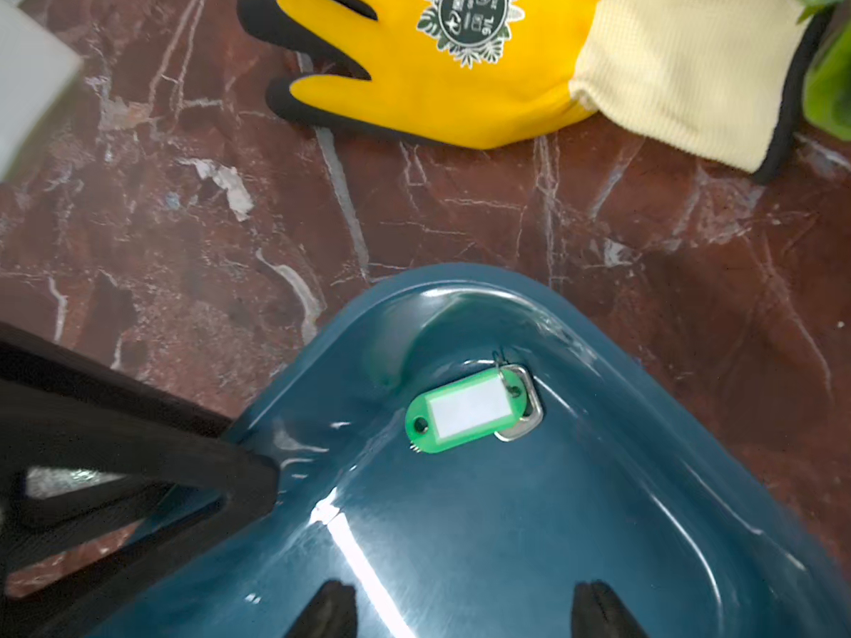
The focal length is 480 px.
Question: Along whichever side is longest, how long is the green tag at [470, 410]?
A. 9 cm
B. 5 cm
C. 16 cm
Answer: B.

Question: What's the distance from my viewpoint to the green tag at [470, 410]?
A. 39 cm
B. 18 cm
Answer: B.

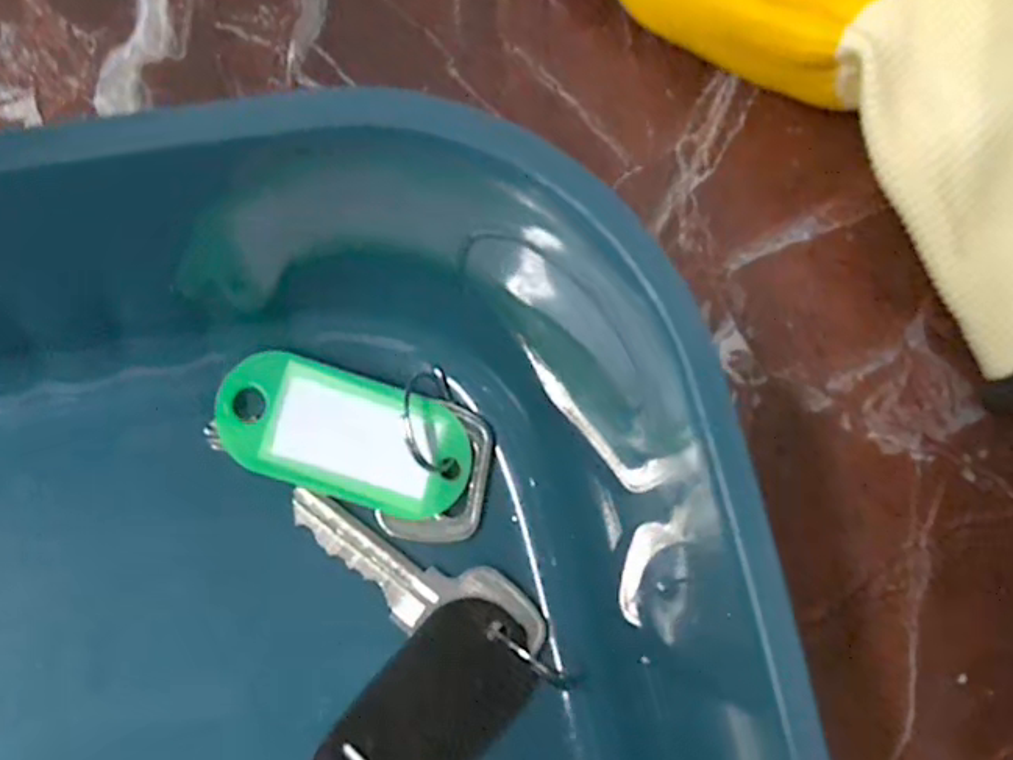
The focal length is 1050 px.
Question: What's the distance from my viewpoint to the green tag at [350, 439]?
A. 38 cm
B. 20 cm
Answer: B.

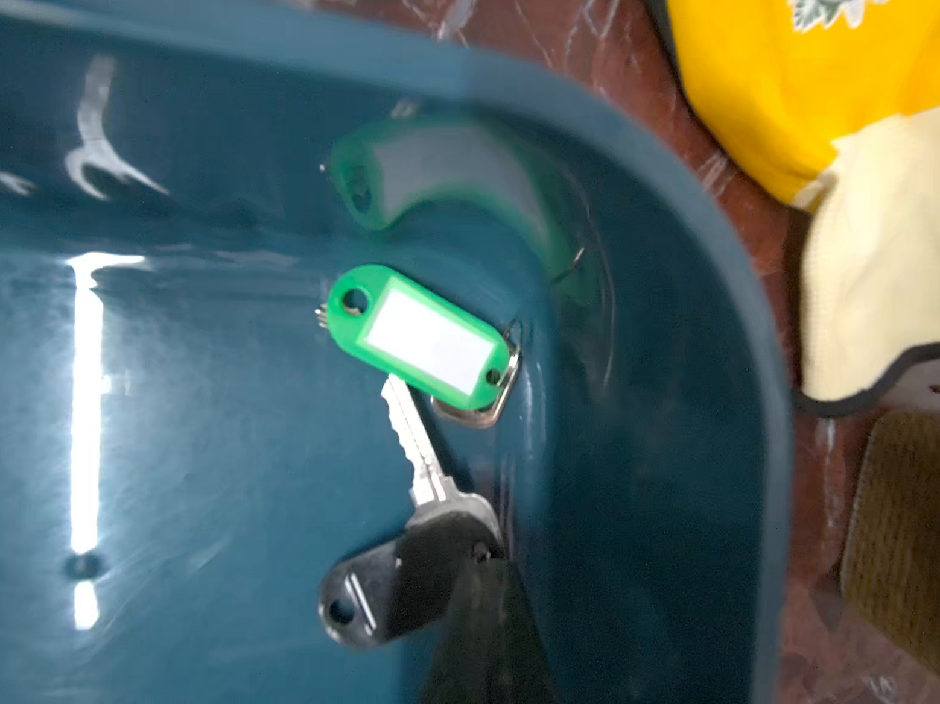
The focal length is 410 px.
Question: What's the distance from my viewpoint to the green tag at [430, 337]?
A. 21 cm
B. 15 cm
C. 10 cm
Answer: C.

